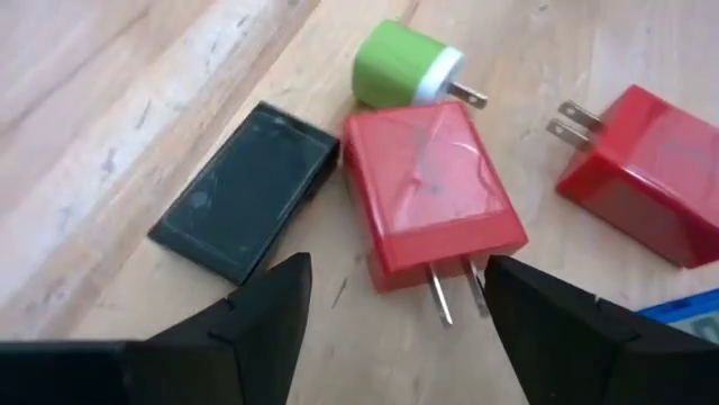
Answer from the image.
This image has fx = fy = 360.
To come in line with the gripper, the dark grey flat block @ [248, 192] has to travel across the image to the right.
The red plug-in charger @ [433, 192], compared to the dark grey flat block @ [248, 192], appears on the right side in the image.
